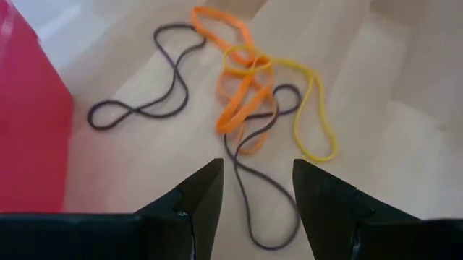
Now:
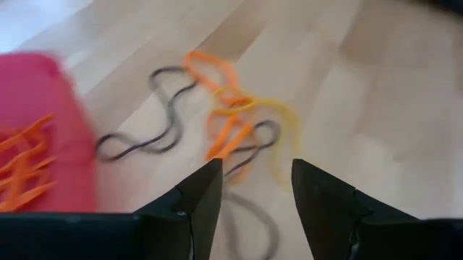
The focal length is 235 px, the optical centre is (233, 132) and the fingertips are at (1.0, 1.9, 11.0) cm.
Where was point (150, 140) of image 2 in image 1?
[152, 104]
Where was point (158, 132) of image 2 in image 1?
[161, 95]
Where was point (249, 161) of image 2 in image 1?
[266, 129]
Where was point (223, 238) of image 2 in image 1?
[237, 214]
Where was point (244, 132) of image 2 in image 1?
[261, 96]
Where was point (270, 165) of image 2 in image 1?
[291, 134]
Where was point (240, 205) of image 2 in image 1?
[257, 177]
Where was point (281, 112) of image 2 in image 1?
[305, 73]
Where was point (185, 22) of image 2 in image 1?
out of view
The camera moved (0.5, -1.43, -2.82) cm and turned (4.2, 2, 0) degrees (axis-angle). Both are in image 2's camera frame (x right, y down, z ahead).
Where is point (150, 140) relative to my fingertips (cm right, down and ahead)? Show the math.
Match in image 1: (152, 104)
Lens distortion: small
Corrected for the turn = (152, 104) rotated by (-4.2, -2, 0) degrees = (143, 121)
Disparity in y = 121 - 140 = -19 px
Pixels from centre = 121 - 132 = -11 px
Depth = (focal length * move down - pixels from centre * move ahead) / disparity = (235 * (-1.43) - (-11) * (-2.82)) / (-19) = (-336.05 - 31.02) / (-19) = -367.07 / (-19) = 19.3 cm
Right of the camera = (x - centre x) * depth / focal length = (150 - 233) * 19.3 / 235 = -6.8 cm
Down from the camera = (y - centre y) * depth / focal length = (140 - 132) * 19.3 / 235 = 0.7 cm
From the fingertips = (right, down, depth) - fingertips = (-6.8, 0.7, 19.3) - (1.0, 1.9, 11.0) = (-7.8, -1.2, 8.3) cm
Between the fingers? no
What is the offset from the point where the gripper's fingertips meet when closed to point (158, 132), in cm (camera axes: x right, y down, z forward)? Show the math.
Match in image 1: (161, 95)
Lens distortion: small
Corrected for the turn = (161, 95) rotated by (-4.2, -2, 0) degrees = (153, 112)
Disparity in y = 112 - 132 = -20 px
Pixels from centre = 112 - 132 = -20 px
Depth = (focal length * move down - pixels from centre * move ahead) / disparity = (235 * (-1.43) - (-20) * (-2.82)) / (-20) = (-336.05 - 56.4) / (-20) = -392.45 / (-20) = 19.6 cm
Right of the camera = (x - centre x) * depth / focal length = (158 - 233) * 19.6 / 235 = -6.3 cm
Down from the camera = (y - centre y) * depth / focal length = (132 - 132) * 19.6 / 235 = 0.0 cm
From the fingertips = (right, down, depth) - fingertips = (-6.3, 0.0, 19.6) - (1.0, 1.9, 11.0) = (-7.3, -1.9, 8.6) cm
Between the fingers? no
